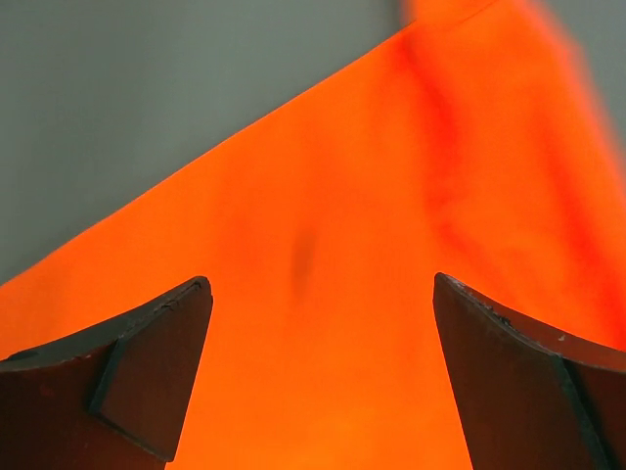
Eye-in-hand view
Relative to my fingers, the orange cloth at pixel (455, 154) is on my right.
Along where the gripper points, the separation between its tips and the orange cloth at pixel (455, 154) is 132 millimetres.
